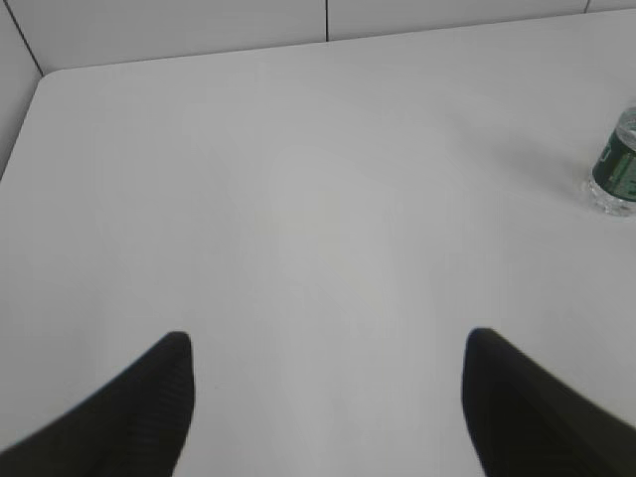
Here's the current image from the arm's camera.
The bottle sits 15.5in from the gripper's fingertips.
